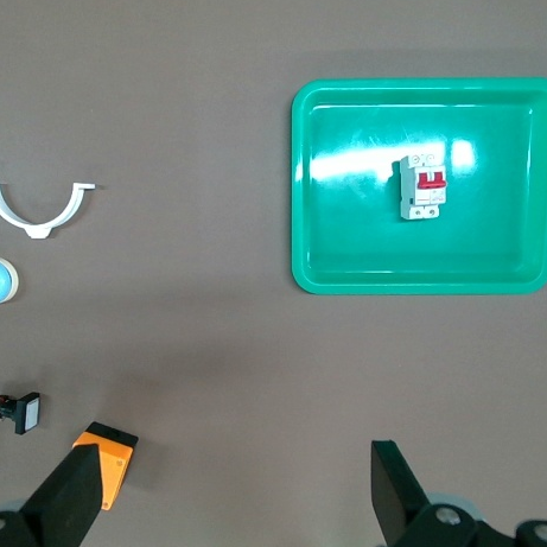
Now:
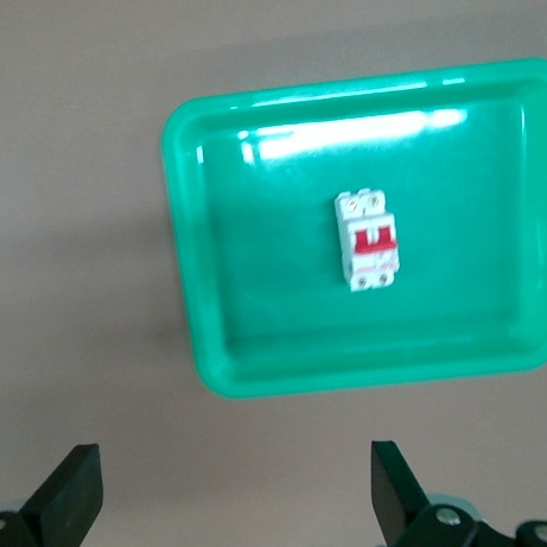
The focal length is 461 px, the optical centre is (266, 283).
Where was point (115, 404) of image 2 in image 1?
[221, 296]
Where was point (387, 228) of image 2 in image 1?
[440, 173]
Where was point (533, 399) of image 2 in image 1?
[527, 323]
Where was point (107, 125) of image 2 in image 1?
[251, 92]
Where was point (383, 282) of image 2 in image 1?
[432, 215]
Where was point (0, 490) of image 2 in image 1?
[120, 359]
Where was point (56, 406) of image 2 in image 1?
[176, 294]
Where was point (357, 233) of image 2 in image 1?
[420, 174]
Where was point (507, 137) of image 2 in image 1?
[520, 130]
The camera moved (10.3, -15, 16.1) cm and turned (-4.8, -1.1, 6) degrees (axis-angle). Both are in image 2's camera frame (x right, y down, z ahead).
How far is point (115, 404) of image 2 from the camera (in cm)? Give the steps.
In image 1: (221, 296)
Lens distortion: small
With the camera's turn undone = (221, 296) rotated by (4.8, 1.1, -6) degrees = (229, 262)
Parallax in y = 262 − 404 = -142 px
Pixels from centre = 262 − 283 = -21 px
Depth = (focal length × move down − pixels from centre × move ahead) ÷ parallax = (461 × (-15) − (-21) × 16.1) ÷ (-142) = (-6915 − (-338.1)) ÷ (-142) = -6576.9 ÷ (-142) = 46.3 cm
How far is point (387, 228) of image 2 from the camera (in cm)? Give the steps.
In image 1: (440, 173)
Lens distortion: small
With the camera's turn undone = (440, 173) rotated by (4.8, 1.1, -6) degrees = (440, 111)
Parallax in y = 111 − 228 = -117 px
Pixels from centre = 111 − 283 = -172 px
Depth = (focal length × move down − pixels from centre × move ahead) ÷ parallax = (461 × (-15) − (-172) × 16.1) ÷ (-117) = (-6915 − (-2769.2)) ÷ (-117) = -4145.8 ÷ (-117) = 35.4 cm
